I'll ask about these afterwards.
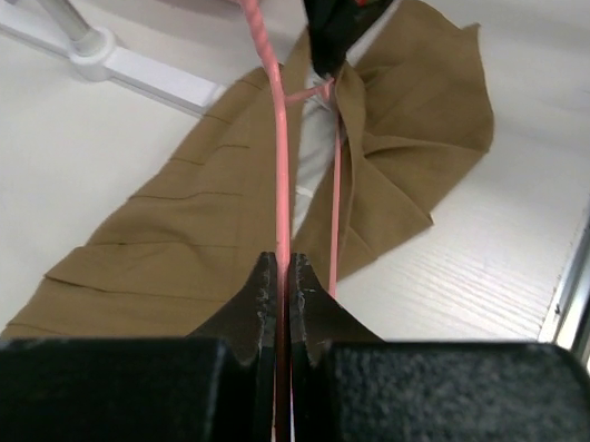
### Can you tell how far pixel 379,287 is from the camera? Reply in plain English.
About 347 millimetres from the camera.

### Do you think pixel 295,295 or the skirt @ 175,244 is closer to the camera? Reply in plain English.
Should be pixel 295,295.

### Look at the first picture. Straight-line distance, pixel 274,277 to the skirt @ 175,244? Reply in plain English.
Approximately 232 millimetres.

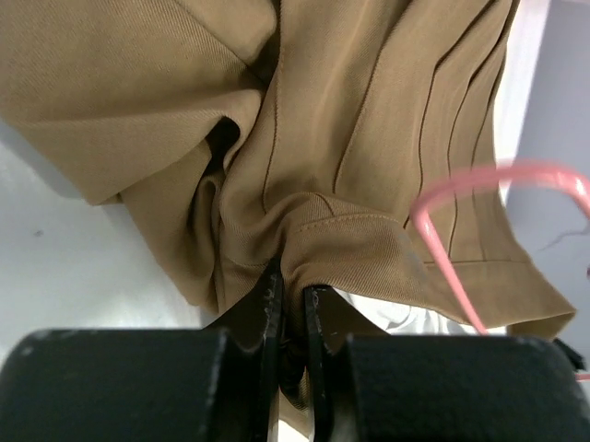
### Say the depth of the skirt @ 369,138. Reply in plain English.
Close to 173 millimetres.

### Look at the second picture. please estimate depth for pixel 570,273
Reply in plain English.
It's about 670 millimetres away.

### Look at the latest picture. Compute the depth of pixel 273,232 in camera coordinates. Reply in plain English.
The camera is 134 millimetres from pixel 273,232.

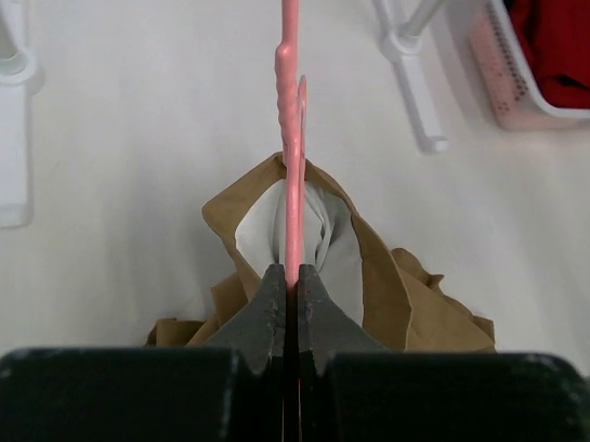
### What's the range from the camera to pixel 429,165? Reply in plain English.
I'd estimate 604 millimetres.

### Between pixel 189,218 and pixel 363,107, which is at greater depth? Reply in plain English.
Pixel 363,107 is more distant.

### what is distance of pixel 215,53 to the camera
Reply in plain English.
564 millimetres or so.

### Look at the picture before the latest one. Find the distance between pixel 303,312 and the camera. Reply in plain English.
About 91 millimetres.

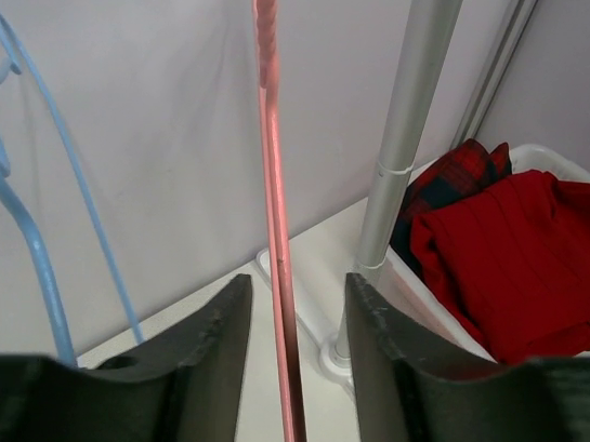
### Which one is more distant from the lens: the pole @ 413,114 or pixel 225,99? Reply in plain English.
Pixel 225,99, by depth.

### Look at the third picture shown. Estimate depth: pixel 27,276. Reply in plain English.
420 millimetres, roughly.

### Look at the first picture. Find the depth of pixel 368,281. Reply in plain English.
Estimated at 350 millimetres.

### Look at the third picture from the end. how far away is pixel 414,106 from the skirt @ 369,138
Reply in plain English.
The distance is about 39 millimetres.

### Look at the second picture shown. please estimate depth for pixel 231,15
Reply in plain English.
Pixel 231,15 sits about 114 millimetres away.

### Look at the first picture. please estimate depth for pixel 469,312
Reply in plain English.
330 millimetres from the camera.

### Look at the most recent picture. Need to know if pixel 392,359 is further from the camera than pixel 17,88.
no

